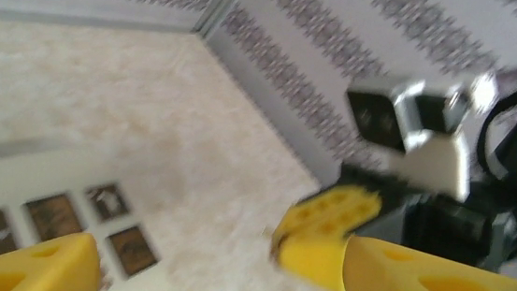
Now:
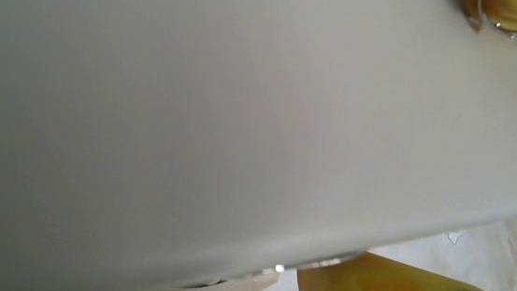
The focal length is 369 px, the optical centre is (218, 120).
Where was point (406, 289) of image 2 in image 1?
on the gripper
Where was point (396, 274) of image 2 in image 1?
on the gripper
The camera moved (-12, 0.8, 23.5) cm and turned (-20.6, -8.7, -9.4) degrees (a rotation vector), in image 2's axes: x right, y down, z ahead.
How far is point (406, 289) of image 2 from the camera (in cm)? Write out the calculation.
In image 1: it moves with the camera, so can't triangulate
Depth ≈ 6.8 cm
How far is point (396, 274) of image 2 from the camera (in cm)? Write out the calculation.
In image 1: it moves with the camera, so can't triangulate
Depth ≈ 7.1 cm
